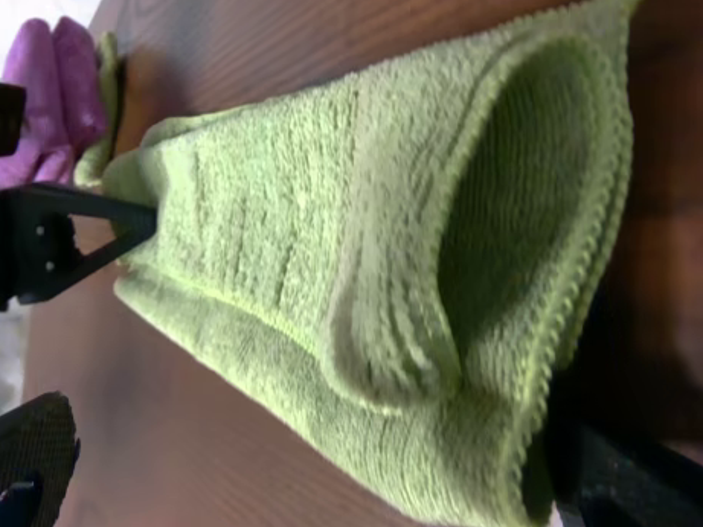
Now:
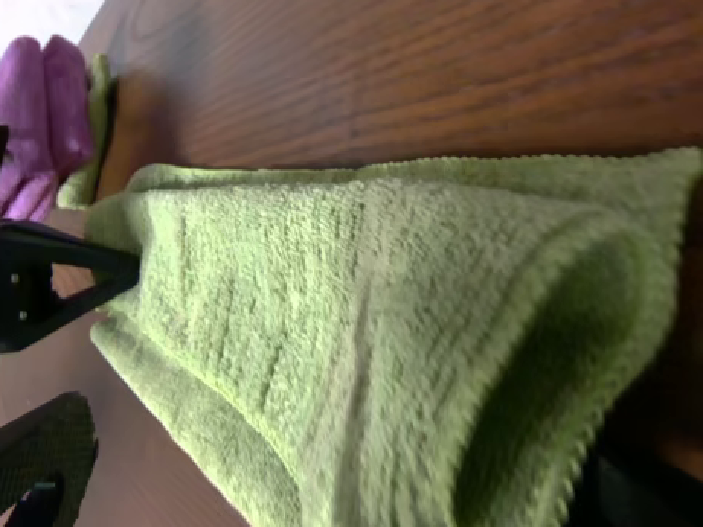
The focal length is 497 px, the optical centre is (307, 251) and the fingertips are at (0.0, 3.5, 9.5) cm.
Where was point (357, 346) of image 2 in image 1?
[356, 209]
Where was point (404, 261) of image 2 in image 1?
[389, 115]
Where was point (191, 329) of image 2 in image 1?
[208, 257]
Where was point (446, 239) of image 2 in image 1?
[421, 83]
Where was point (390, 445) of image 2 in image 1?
[383, 256]
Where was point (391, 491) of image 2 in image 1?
[387, 291]
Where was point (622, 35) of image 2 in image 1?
out of view
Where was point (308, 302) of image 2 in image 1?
[314, 197]
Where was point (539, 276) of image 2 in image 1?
[494, 79]
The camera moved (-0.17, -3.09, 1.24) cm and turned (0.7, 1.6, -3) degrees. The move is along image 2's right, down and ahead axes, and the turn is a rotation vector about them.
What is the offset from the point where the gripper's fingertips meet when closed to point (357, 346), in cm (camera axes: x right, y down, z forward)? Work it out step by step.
In image 1: (356, 209)
Lens distortion: small
Without the rotation = (356, 209) rotated by (-0.7, -1.6, 3) degrees = (344, 217)
Shift in y = 217 - 346 = -129 px
Pixels from centre = 217 - 251 = -34 px
Depth = (focal length · move down - pixels from centre · move ahead) / shift = (497 · (-3.09) - (-34) · 1.24) / (-129) = (-1535.73 - (-42.16)) / (-129) = -1493.57 / (-129) = 11.6 cm
Right of the camera = (x - centre x) · depth / focal length = (357 - 307) · 11.6 / 497 = 1.2 cm
Down from the camera = (y - centre y) · depth / focal length = (346 - 251) · 11.6 / 497 = 2.2 cm
Offset = (right, down, depth) - fingertips = (1.2, 2.2, 11.6) - (0.0, 3.5, 9.5) = (1.2, -1.3, 2.1) cm
Between the fingers? no
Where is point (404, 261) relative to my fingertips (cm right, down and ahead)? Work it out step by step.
In image 1: (389, 115)
Lens distortion: small
Without the rotation = (389, 115) rotated by (-0.7, -1.6, 3) degrees = (381, 126)
Shift in y = 126 - 261 = -135 px
Pixels from centre = 126 - 251 = -125 px
Depth = (focal length · move down - pixels from centre · move ahead) / shift = (497 · (-3.09) - (-125) · 1.24) / (-135) = (-1535.73 - (-155)) / (-135) = -1380.73 / (-135) = 10.2 cm
Right of the camera = (x - centre x) · depth / focal length = (404 - 307) · 10.2 / 497 = 2.0 cm
Down from the camera = (y - centre y) · depth / focal length = (261 - 251) · 10.2 / 497 = 0.2 cm
Offset = (right, down, depth) - fingertips = (2.0, 0.2, 10.2) - (0.0, 3.5, 9.5) = (2.0, -3.3, 0.7) cm
Between the fingers? no
